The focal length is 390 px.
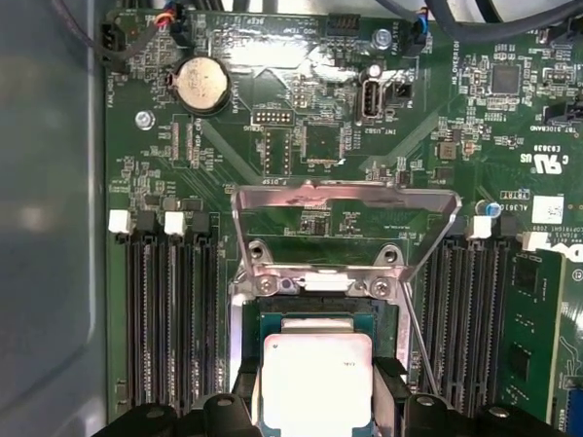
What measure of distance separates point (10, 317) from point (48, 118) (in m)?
0.063

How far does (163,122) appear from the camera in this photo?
0.158 metres

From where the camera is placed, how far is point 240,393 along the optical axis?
0.119 m

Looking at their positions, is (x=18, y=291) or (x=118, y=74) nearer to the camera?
(x=18, y=291)

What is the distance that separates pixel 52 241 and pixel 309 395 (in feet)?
0.359

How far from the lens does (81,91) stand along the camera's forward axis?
144 millimetres

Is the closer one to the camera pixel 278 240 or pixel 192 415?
pixel 192 415

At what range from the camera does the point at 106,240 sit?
160 millimetres

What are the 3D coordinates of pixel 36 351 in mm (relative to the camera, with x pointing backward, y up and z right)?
(-122, -43, -82)

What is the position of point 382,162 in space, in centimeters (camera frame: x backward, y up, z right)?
(-16.0, 2.3, 3.8)

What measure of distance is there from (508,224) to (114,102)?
0.533ft

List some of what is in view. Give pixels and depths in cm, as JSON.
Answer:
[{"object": "cpu", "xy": [317, 382], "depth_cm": 14.9}, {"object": "thin retention lever", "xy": [422, 347], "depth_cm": 16.3}, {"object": "green memory stick", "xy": [529, 326], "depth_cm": 14.4}, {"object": "open motherboard socket", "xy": [315, 305], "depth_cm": 15.8}]

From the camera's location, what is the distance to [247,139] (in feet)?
0.521

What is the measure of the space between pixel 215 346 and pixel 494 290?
12.0cm

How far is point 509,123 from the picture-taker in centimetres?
15.9

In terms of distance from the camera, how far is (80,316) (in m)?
0.147

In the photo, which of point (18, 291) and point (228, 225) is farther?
point (228, 225)

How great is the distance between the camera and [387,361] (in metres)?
0.147
